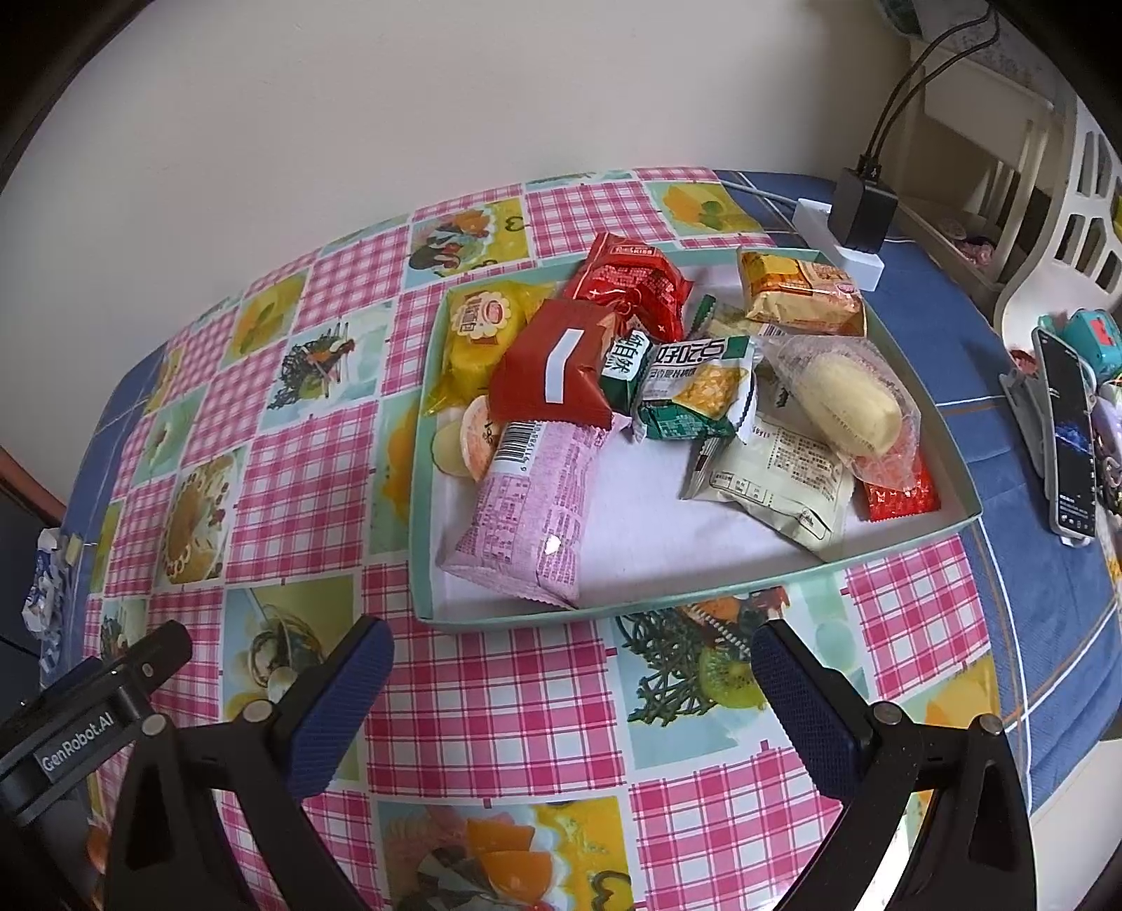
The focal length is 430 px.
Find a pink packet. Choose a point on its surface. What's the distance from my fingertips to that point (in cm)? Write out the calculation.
Where the fingertips would meet: pixel (571, 611), depth ≈ 12.9 cm
Pink packet: pixel (519, 549), depth ≈ 17.6 cm
Ahead = object depth - fingertip depth = 17.6 - 12.9 = 4.7 cm
Right of the fingertips ≈ -2.1 cm
Down from the fingertips ≈ -1.3 cm
Distance = sqrt(ahead^2 + right^2 + down^2) = sqrt(4.7^2 + (-2.1)^2 + (-1.3)^2) = 5.3 cm
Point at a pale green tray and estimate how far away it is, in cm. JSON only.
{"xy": [691, 257], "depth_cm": 27.0}
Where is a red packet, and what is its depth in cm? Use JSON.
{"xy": [629, 276], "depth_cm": 23.3}
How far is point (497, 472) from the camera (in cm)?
18.7
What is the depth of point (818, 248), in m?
0.293
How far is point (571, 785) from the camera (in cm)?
15.5
